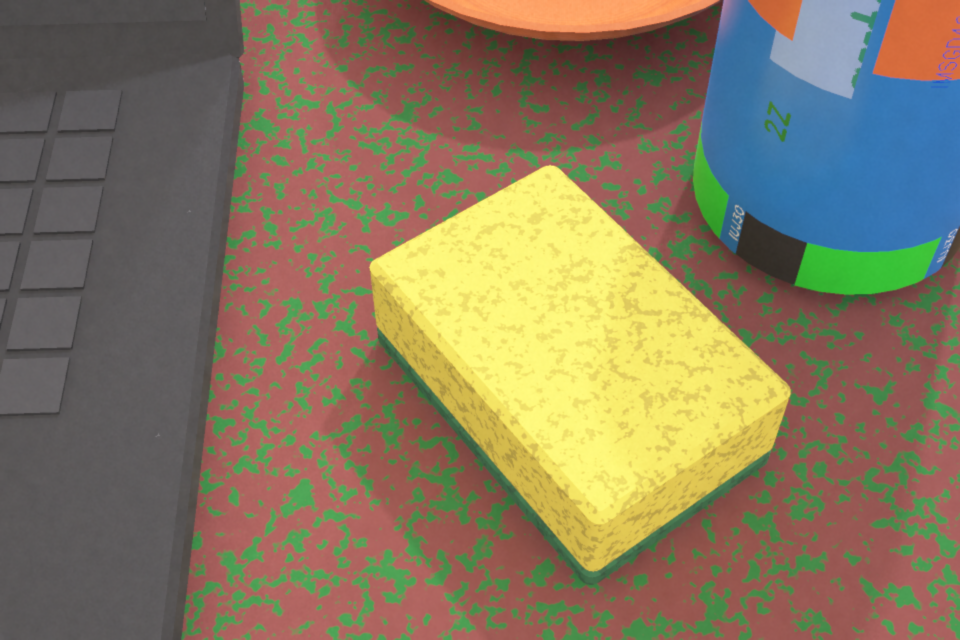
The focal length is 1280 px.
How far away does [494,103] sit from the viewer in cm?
38.6

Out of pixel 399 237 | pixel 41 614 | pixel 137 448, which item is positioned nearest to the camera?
pixel 41 614

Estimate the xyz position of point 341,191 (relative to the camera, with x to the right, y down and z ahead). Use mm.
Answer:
(-39, -37, 364)

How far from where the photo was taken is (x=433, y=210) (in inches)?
14.17

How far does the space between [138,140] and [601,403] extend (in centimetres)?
16.1

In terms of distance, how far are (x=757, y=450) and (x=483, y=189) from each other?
0.375 ft

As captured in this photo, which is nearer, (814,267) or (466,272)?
(466,272)

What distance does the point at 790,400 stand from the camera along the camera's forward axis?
32.1 cm

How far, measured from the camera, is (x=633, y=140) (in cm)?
37.6

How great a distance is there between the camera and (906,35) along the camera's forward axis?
0.870 ft

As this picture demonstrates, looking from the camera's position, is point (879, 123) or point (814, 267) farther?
point (814, 267)

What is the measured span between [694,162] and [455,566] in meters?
0.138

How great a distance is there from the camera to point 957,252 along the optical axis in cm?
34.9

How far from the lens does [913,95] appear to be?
0.911 feet

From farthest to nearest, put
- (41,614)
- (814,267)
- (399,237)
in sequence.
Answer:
(399,237) > (814,267) > (41,614)

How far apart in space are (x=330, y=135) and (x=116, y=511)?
0.137 meters

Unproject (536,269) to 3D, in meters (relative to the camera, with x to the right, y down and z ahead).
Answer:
(0.013, -0.012, 0.305)

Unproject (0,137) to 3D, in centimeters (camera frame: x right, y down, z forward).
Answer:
(-13.5, -5.1, 36.1)

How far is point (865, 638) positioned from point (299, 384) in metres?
0.148

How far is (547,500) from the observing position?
11.14 inches

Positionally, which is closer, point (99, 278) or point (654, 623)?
point (654, 623)

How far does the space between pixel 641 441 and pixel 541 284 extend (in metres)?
0.048

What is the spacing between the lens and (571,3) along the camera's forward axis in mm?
407
